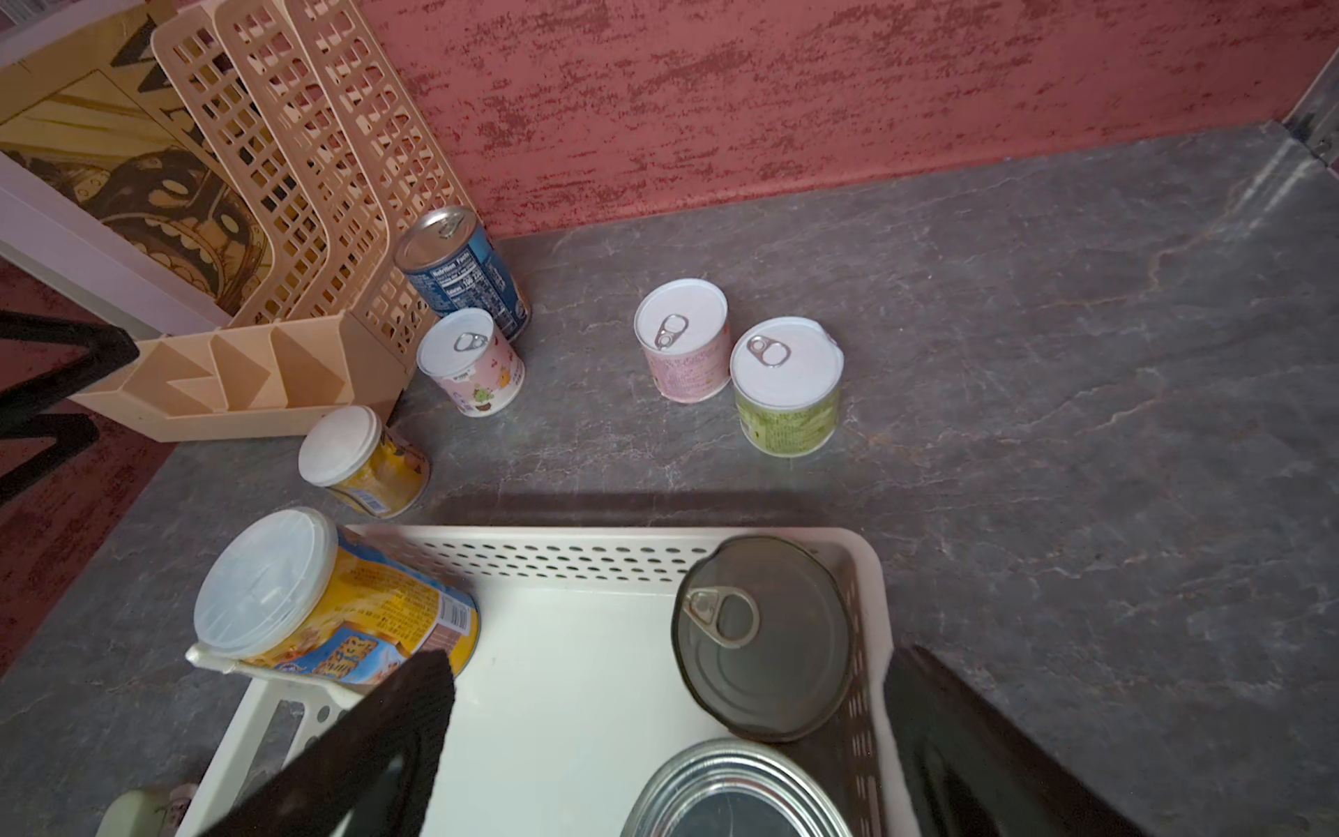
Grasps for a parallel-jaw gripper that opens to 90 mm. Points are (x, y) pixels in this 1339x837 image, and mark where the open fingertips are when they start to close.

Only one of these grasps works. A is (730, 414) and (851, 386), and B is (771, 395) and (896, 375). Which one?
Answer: A

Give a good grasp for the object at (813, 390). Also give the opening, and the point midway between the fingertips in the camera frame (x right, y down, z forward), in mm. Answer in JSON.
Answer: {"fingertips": [[725, 393], [850, 385]], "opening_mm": 90, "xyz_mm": [92, -15, 348]}

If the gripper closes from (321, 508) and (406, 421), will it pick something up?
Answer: Yes

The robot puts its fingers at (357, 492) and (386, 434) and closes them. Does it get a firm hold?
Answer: No

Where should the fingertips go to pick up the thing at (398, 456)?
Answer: [[323, 508], [401, 418]]

